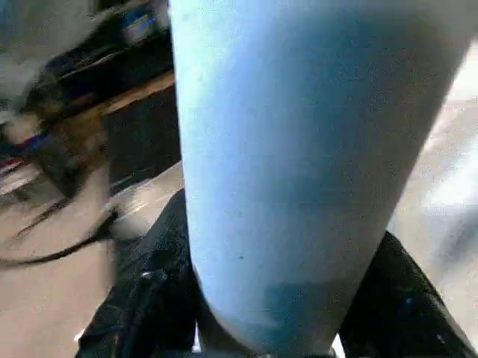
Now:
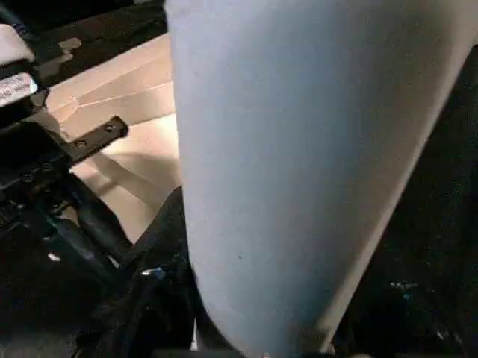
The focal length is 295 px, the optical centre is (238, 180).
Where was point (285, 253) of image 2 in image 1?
moved
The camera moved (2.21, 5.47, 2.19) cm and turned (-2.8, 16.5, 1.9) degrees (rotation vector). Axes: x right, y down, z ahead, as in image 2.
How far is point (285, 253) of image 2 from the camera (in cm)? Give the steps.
Same point in image 1: it moved, so can't triangulate
Depth by eye ≈ 5.5 cm
